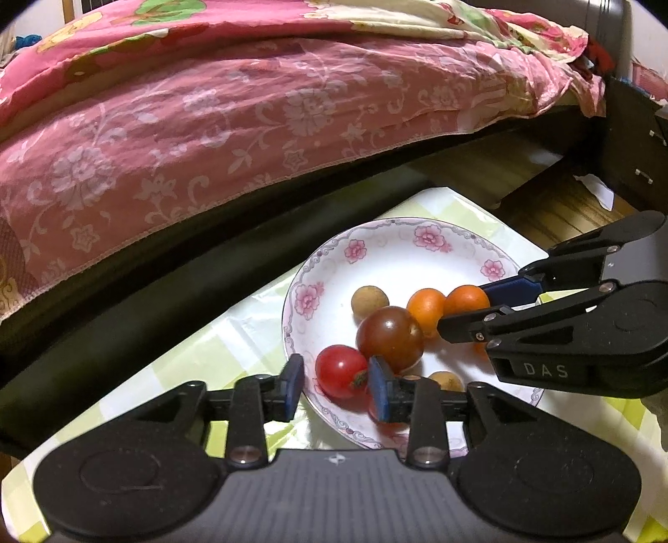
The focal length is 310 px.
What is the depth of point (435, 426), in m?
0.072
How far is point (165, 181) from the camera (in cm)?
16.7
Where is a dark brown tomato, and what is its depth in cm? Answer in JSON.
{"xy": [390, 339], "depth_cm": 17.4}
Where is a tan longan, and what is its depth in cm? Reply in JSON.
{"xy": [370, 301], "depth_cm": 21.0}
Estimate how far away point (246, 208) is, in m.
0.222
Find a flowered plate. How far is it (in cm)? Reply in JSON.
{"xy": [425, 238], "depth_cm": 24.8}
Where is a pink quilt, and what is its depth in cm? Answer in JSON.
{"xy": [209, 105], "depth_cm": 16.6}
